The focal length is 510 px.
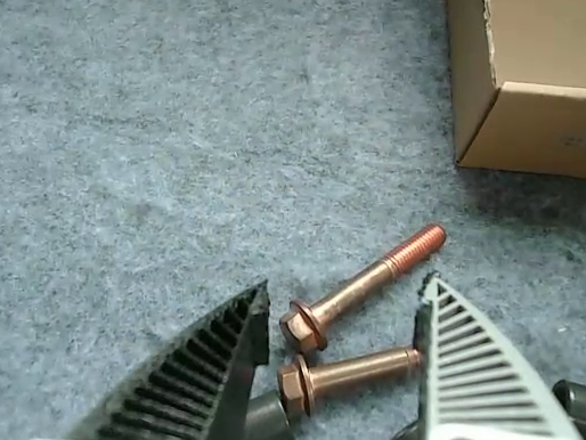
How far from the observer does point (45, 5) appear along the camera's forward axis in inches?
10.51

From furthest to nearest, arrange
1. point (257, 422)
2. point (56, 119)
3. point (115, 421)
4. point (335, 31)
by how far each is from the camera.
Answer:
point (335, 31)
point (56, 119)
point (257, 422)
point (115, 421)

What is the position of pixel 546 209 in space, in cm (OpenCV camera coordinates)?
(10.5, -0.4, 21.3)

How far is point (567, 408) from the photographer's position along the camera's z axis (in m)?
0.166

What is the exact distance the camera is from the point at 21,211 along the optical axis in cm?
21.4

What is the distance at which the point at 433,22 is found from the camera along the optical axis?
0.855 ft

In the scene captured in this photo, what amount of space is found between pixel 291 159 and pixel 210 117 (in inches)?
1.69

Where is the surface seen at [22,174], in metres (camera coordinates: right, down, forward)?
(-0.116, -0.019, 0.222)

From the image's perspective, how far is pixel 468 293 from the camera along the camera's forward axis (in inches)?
7.77

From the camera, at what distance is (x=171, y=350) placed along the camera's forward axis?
103mm

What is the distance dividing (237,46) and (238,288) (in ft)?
0.412

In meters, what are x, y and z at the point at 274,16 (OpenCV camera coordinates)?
(-0.010, -0.104, 0.263)

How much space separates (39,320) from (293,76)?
0.496ft

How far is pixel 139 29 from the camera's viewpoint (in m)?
0.259

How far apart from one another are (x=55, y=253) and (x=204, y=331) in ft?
0.400

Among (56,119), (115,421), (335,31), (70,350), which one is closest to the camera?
(115,421)

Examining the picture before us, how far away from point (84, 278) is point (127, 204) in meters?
0.035

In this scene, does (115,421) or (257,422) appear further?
(257,422)

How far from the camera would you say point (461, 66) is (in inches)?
8.83

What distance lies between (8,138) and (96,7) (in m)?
0.085

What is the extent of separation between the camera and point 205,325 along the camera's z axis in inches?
4.40

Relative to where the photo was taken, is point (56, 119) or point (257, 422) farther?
point (56, 119)

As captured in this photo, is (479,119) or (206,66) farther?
(206,66)
